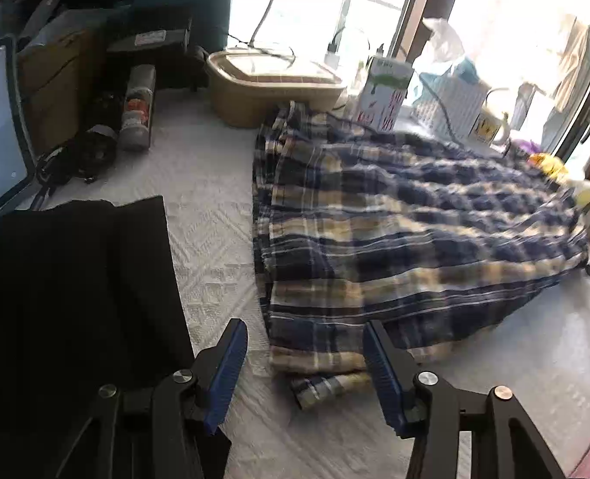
So how far is the carton located at [384, 91] from the white textured cover located at [212, 231] (cm)? Just the number. Answer: 27.1
Does the camera see the white textured cover located at [212, 231] from a shorter distance than the tan lidded tub located at [273, 84]? Answer: Yes
Estimate the camera's range to the spot at [328, 427]. I need it in cm. Just the number. Answer: 9.9
How far do you reckon the spot at [328, 427] is from the tan lidded tub located at [273, 84] (cm)? Just the number. Answer: 27.2
I need the actual distance from the spot at [246, 90] to the spot at [238, 432], not the on-screen one. I need it in cm. Just the number. Answer: 26.0
How far is the spot at [446, 196] from me, looking through this camera (cm)? Just the number. Answer: 20.7
How far does the carton located at [384, 91] lie from the point of view of this shot (cm)? Just the number. Answer: 28.3
Estimate the distance from the camera to the spot at [345, 387]. I need it in cm. Just the number. Answer: 10.0
